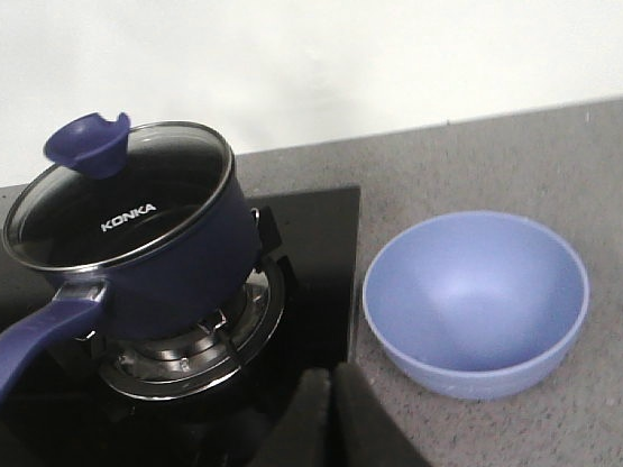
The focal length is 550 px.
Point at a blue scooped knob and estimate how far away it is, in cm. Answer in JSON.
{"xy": [89, 139], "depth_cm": 38.7}
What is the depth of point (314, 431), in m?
0.086
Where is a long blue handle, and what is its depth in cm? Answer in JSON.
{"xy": [29, 349], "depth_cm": 30.1}
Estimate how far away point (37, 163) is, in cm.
73.6
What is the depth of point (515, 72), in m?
0.604
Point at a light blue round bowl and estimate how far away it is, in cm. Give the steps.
Position in the image: (477, 304)
Edge pixels: (407, 229), (550, 372)
Apparent size = √((550 - 407)² + (372 - 229)²) = 202 px
Actual size ≈ 15.0 cm
Depth = focal length × actual size / apparent size = 550 × 15.0 / 202 = 40.8 cm
